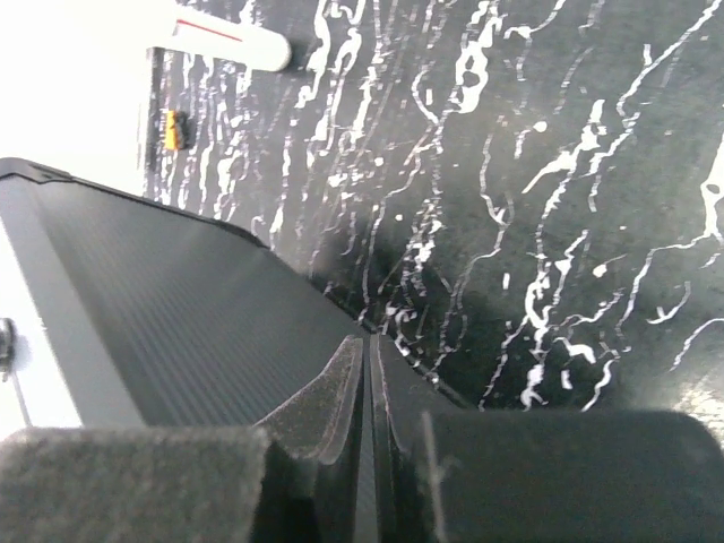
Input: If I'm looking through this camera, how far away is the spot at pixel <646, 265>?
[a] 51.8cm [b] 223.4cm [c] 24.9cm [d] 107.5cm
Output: c
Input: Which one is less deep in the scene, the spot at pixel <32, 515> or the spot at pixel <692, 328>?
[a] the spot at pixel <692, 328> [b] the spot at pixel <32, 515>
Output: b
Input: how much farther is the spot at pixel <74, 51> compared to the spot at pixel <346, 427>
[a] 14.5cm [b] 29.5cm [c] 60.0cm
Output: c
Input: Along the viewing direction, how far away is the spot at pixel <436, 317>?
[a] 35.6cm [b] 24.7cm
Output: a
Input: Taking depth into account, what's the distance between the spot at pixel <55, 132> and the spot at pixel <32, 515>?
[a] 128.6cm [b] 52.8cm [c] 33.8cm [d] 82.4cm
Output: d
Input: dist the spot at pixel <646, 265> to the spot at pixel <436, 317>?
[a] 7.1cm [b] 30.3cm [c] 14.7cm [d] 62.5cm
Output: c
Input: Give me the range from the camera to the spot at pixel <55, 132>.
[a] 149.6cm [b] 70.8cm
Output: b
